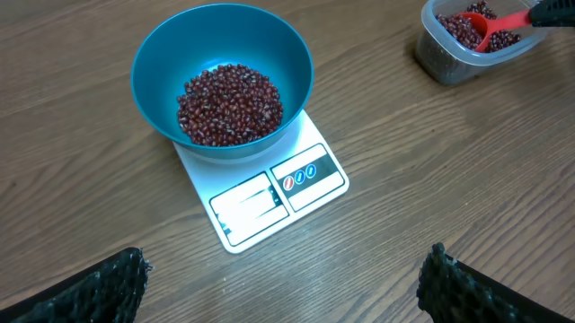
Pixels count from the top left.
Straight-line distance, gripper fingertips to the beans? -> 25 cm.
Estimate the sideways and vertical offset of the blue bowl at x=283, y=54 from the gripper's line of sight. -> 1 cm left, then 4 cm up.
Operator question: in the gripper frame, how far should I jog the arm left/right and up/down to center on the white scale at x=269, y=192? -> 2 cm left, then 10 cm down.
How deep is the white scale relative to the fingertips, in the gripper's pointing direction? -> 20 cm.
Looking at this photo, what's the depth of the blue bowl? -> 32 cm.
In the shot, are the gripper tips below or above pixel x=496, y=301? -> Above.
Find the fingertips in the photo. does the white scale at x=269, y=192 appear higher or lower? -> Higher.
